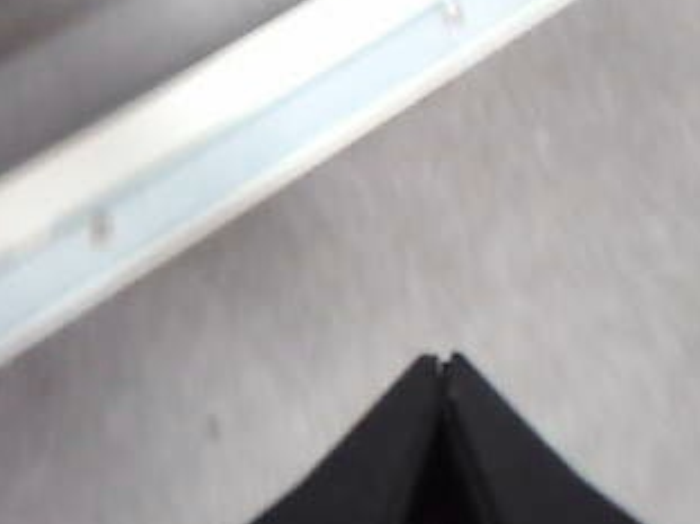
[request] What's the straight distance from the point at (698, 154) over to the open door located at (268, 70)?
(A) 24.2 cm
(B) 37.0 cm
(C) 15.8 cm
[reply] (C) 15.8 cm
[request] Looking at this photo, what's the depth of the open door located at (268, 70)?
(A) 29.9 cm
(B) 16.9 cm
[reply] (A) 29.9 cm
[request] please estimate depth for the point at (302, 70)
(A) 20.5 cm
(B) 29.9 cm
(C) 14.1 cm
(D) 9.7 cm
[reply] (B) 29.9 cm
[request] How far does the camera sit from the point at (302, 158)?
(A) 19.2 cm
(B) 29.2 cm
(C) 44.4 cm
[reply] (B) 29.2 cm
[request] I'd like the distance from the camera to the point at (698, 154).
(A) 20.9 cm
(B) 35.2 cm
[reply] (B) 35.2 cm
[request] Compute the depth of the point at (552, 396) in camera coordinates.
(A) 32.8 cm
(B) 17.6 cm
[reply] (A) 32.8 cm
